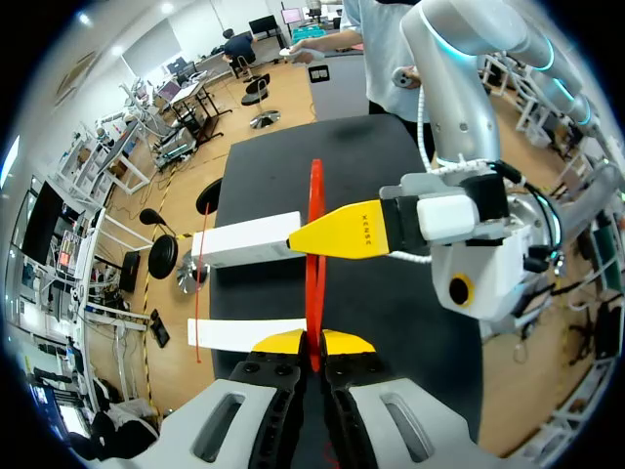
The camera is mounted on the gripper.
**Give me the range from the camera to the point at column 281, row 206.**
57.8 centimeters

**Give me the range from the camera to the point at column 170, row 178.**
203.4 centimeters

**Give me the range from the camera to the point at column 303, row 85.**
233.7 centimeters

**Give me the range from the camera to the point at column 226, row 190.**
64.7 centimeters

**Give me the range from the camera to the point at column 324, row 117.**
165.2 centimeters

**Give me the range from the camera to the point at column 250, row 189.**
62.7 centimeters

